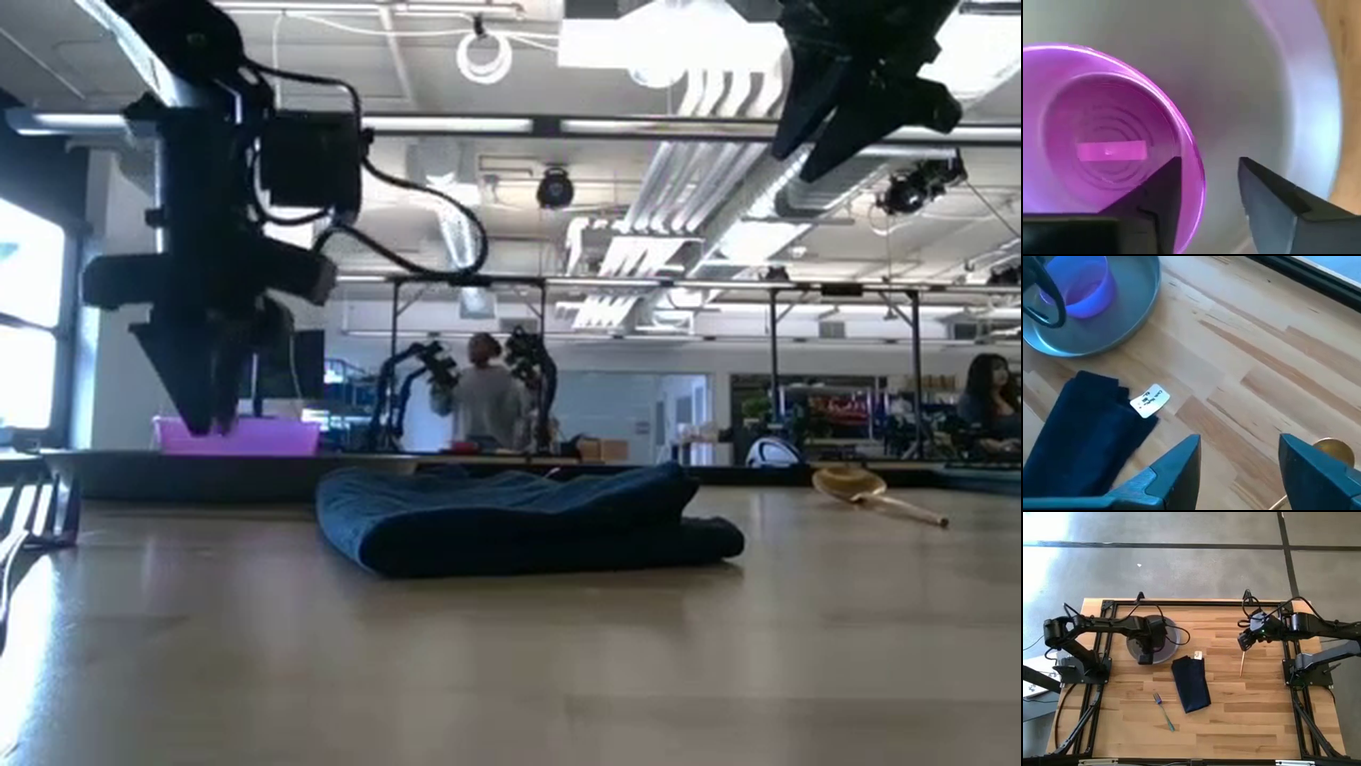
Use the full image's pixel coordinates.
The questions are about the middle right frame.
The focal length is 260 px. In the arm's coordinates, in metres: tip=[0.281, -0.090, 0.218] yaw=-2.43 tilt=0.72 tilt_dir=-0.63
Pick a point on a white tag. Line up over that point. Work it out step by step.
White tag: at (1148, 401)
Going straight down, the gripper lands at: (1262, 475)
Error right in the picture ≈ -0.157 m
Error up in the picture ≈ 0.105 m
Picture right, in the arm's axes = (cos(yaw), sin(yaw)) = (cos(-2.43), sin(-2.43)) = (-0.757, -0.653)
Picture up, in the arm's axes = (-sin(yaw), cos(yaw)) = (0.653, -0.757)
Move = error right × picture right + error up × picture up = -0.157 × (-0.757, -0.653) + 0.105 × (0.653, -0.757) = (0.187, 0.023) m
Goal = tip + move = (0.281, -0.090) + (0.187, 0.023) = (0.468, -0.067) m
Distance to move = √(0.187² + 0.023²) = 0.188 m
Lined up before moving (within 0.02 m)? 0.188 ≥ 0.02, so no
